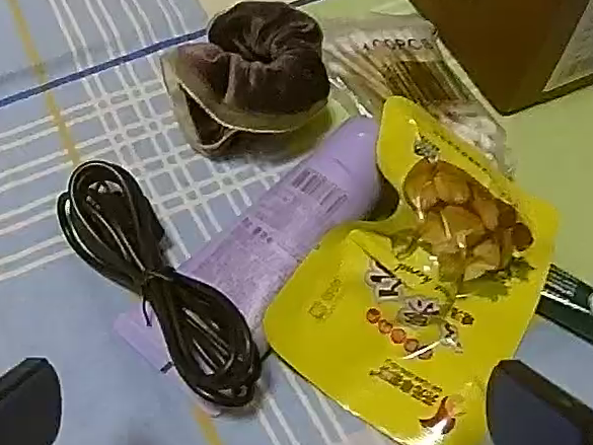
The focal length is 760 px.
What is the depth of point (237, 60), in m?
0.261
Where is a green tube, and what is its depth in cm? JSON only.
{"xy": [589, 305], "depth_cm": 24.4}
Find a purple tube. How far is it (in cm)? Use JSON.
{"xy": [290, 220], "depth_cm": 24.2}
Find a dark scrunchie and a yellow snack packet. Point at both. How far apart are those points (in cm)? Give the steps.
Dark scrunchie: at (271, 58), depth ≈ 27.6 cm
Yellow snack packet: at (413, 291), depth ≈ 23.7 cm
Gap in the image plane ≈ 9.2 cm
Depth gap = 27.6 - 23.7 = 3.9 cm
Distance = sqrt(gap in the image plane^2 + depth gap^2) = sqrt(9.2^2 + 3.9^2) = 10.0 cm
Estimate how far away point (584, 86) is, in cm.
32.2
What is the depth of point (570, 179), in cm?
29.2
